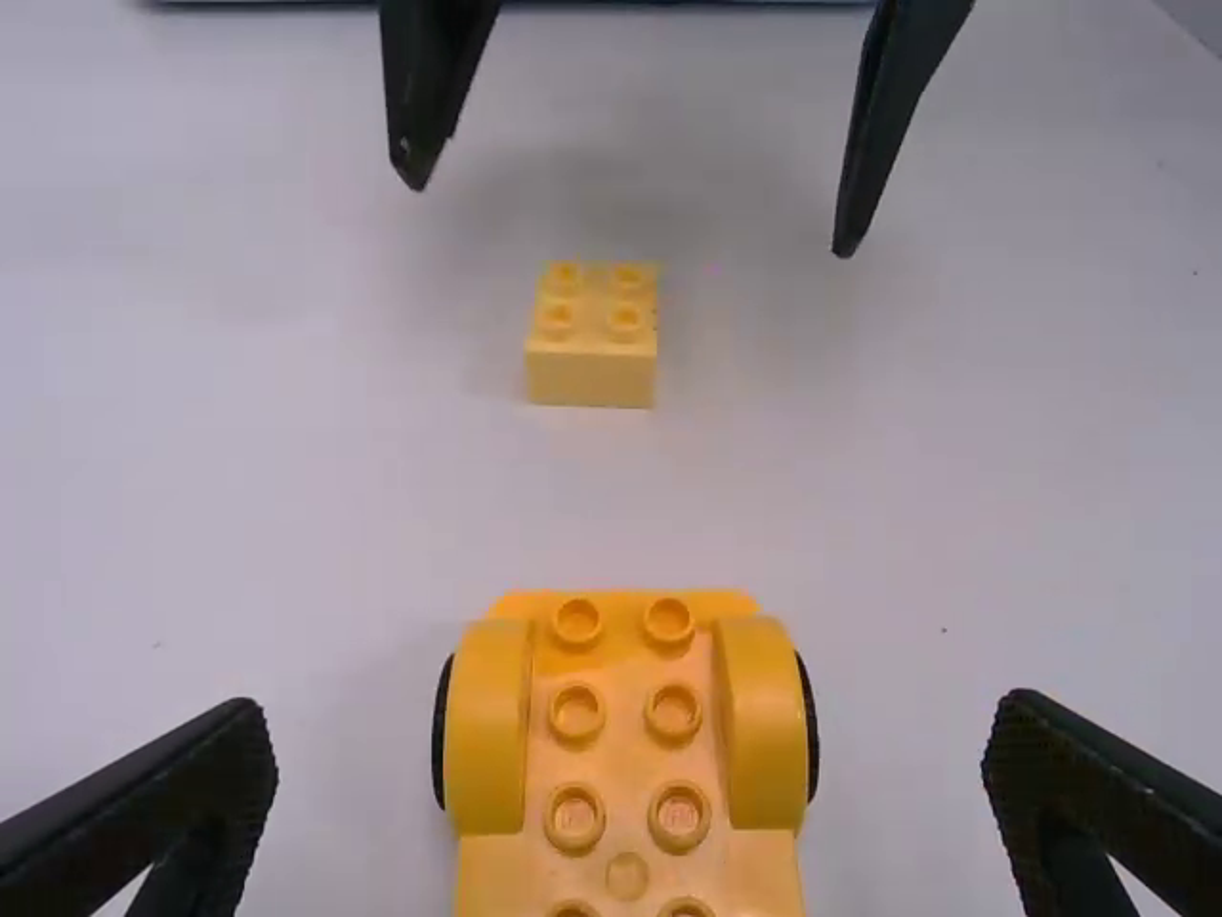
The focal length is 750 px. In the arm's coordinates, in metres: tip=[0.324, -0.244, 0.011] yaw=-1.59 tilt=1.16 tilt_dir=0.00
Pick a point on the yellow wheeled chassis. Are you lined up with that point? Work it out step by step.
Yellow wheeled chassis: pixel (631, 822)
Where the gripper would land if lowered vertically: (640, 798)
Offset right in the picture ~ -0.001 m
Offset up in the picture ~ -0.003 m
Picture right, in the arm's axes = (cos(yaw), sin(yaw)) = (cos(-1.59), sin(-1.59)) = (-0.019, -1.000)
Picture up, in the arm's axes = (-sin(yaw), cos(yaw)) = (1.000, -0.019)
Move = offset right * picture right + offset up * picture up = -0.001 * (-0.019, -1.000) + (-0.003) * (1.000, -0.019) = (-0.003, 0.001) m
Goal = tip + move = (0.324, -0.244) + (-0.003, 0.001) = (0.321, -0.243) m
Distance to move = sqrt((-0.003)**2 + 0.001**2) = 0.003 m
Lined up (within 0.02 m)? 0.003 < 0.02, so yes
